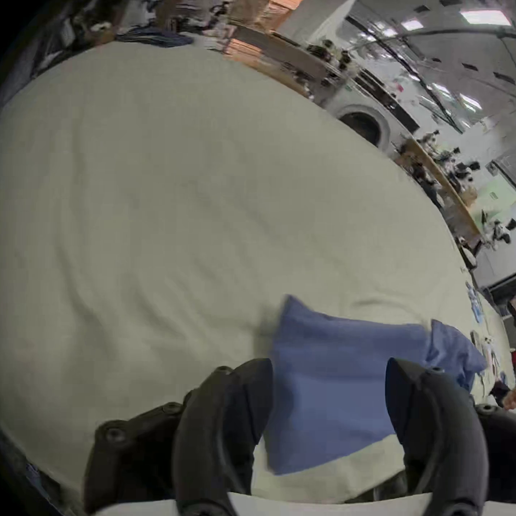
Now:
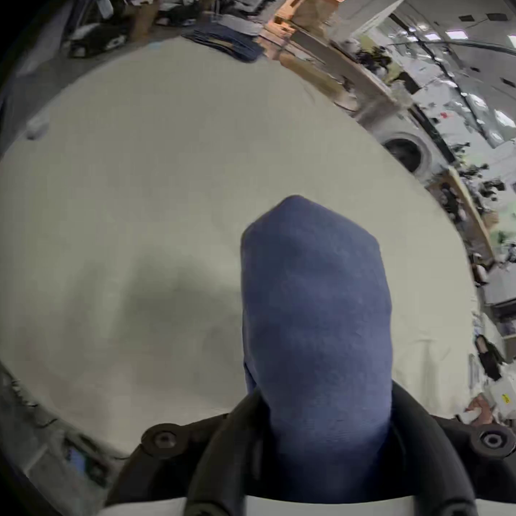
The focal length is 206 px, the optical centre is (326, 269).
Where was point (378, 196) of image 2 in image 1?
[305, 132]
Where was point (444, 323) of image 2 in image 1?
[429, 288]
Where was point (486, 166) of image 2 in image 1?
[458, 149]
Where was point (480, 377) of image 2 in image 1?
[488, 359]
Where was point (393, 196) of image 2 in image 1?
[332, 140]
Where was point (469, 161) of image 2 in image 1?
[440, 148]
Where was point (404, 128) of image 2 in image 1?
[355, 100]
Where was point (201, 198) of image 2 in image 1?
out of view
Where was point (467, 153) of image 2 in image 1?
[437, 141]
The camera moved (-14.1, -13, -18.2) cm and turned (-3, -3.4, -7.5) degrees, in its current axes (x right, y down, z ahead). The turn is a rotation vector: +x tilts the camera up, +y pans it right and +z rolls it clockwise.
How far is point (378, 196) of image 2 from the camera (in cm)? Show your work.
Same point in image 1: (305, 132)
Lens distortion: too large to triangulate
Depth ≈ 59.0 cm
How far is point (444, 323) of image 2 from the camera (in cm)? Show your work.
Same point in image 1: (429, 288)
Lens distortion: too large to triangulate
Depth ≈ 62.3 cm
